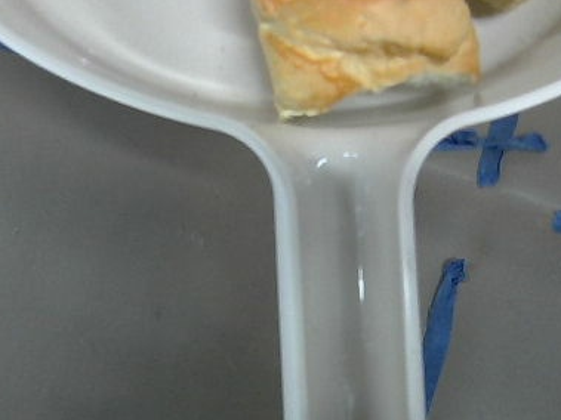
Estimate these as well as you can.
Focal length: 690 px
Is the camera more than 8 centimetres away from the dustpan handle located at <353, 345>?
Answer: yes
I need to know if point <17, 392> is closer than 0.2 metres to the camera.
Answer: no
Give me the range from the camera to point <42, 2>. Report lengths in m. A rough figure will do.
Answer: approximately 0.20 metres
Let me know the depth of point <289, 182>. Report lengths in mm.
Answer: approximately 153 millimetres
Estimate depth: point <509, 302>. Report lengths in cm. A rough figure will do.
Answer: approximately 26 centimetres
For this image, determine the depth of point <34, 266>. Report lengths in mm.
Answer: approximately 262 millimetres
